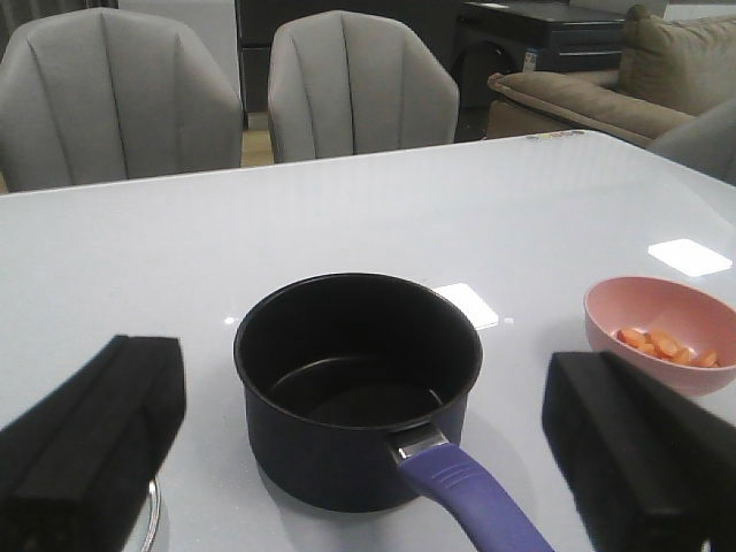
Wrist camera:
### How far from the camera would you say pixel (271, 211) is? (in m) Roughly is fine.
0.74 metres

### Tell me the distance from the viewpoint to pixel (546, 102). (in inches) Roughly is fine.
63 inches

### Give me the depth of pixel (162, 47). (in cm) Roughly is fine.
114 centimetres

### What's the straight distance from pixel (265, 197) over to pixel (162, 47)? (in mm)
568 millimetres

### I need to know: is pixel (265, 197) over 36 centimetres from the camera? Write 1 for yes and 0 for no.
1

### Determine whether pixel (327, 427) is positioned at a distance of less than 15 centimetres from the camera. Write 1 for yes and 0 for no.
0

